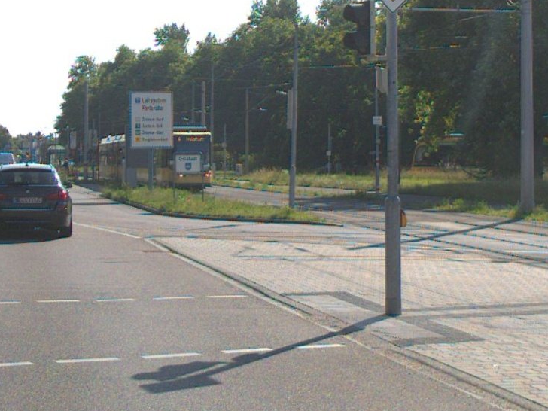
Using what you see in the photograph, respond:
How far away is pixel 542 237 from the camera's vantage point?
2699cm

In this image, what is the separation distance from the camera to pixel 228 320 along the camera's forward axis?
38.6 feet

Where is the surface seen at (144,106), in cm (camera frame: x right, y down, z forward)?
(-572, -418, 5348)

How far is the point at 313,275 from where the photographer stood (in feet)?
55.0

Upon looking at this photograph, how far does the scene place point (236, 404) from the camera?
24.9 feet

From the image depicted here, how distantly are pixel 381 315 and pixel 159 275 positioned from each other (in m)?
4.84

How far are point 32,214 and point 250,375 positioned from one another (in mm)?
15373

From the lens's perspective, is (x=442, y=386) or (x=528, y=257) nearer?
(x=442, y=386)

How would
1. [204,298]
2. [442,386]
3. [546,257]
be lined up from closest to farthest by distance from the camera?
[442,386], [204,298], [546,257]

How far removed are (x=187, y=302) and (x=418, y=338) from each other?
333 centimetres

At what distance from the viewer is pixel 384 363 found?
941 cm

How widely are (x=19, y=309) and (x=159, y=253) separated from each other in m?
8.57

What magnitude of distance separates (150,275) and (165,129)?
37.5 meters

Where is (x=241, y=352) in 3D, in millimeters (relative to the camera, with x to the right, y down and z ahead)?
(-266, 1114, 9738)

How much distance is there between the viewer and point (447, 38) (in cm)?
6192

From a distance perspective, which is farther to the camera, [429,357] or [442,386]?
[429,357]

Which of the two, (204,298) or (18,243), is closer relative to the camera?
(204,298)

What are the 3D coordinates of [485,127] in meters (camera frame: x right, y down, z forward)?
(10.26, -3.62, 60.16)

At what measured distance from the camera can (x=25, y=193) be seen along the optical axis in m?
23.4

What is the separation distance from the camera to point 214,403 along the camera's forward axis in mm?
7594

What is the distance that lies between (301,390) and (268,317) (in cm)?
391

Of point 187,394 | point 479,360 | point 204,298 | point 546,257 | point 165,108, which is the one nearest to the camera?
point 187,394

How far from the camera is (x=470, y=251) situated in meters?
22.7
